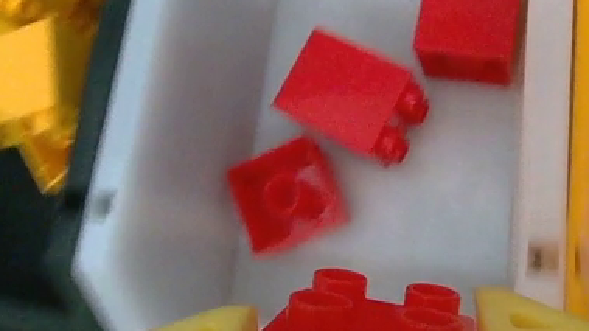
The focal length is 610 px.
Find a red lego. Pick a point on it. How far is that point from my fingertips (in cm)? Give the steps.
Where the fingertips would meet: pixel (357, 328), depth ≈ 9.3 cm
Red lego: pixel (345, 90), depth ≈ 19.8 cm
Forward = object depth - fingertip depth = 19.8 - 9.3 = 10.5 cm
Right of the fingertips ≈ -0.3 cm
Down from the fingertips ≈ -3.8 cm
Total distance = √(forward² + right² + down²) = √(10.5² + (-0.3)² + (-3.8)²) = 11.2 cm
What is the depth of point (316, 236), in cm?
22.0
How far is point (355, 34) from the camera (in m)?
0.238
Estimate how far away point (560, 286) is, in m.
0.128
